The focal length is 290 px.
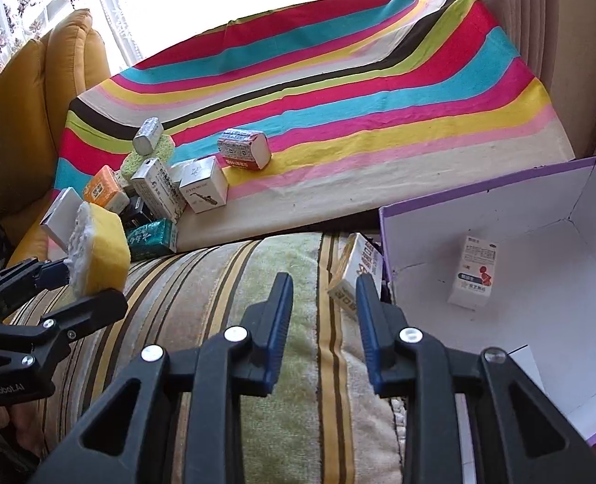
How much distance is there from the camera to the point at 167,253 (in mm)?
271

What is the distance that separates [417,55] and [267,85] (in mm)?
302

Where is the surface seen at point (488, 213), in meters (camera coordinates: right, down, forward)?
(0.191, -0.024, 0.241)

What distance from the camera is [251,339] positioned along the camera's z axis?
0.258 feet

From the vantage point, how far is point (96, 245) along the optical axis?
0.11 meters

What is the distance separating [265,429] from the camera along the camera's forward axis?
107mm

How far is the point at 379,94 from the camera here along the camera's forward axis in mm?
367

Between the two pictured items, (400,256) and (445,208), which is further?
(400,256)

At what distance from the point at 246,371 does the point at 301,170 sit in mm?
255

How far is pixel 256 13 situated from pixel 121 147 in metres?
0.46

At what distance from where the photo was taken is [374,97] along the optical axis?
1.198ft

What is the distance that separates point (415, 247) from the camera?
0.901ft

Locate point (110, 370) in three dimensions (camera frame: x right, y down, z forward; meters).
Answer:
(-0.122, 0.087, 0.141)

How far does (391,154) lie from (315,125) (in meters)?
0.12

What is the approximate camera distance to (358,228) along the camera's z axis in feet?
0.83

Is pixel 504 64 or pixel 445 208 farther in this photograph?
pixel 504 64

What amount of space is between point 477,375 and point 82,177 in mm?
635

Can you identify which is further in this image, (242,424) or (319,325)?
(319,325)

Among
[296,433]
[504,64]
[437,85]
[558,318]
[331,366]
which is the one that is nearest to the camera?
[296,433]

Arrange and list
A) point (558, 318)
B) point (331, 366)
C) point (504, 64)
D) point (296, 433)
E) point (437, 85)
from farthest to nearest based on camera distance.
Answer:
1. point (437, 85)
2. point (504, 64)
3. point (558, 318)
4. point (331, 366)
5. point (296, 433)

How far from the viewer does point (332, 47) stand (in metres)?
0.55

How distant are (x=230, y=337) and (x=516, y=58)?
17.71 inches

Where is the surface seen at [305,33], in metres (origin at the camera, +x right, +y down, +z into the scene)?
(0.006, -0.501, 0.557)
